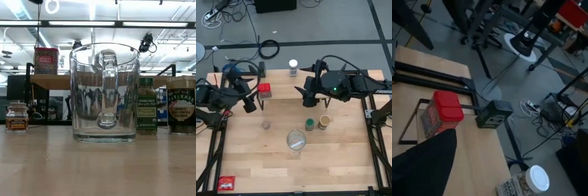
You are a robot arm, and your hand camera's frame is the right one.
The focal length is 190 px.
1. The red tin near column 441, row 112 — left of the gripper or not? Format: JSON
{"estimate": true}
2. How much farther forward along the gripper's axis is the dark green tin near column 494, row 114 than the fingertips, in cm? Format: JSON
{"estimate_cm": 30.2}
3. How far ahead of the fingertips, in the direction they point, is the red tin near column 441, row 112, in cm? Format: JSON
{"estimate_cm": 20.3}
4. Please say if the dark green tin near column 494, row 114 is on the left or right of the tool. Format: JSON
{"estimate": "left"}
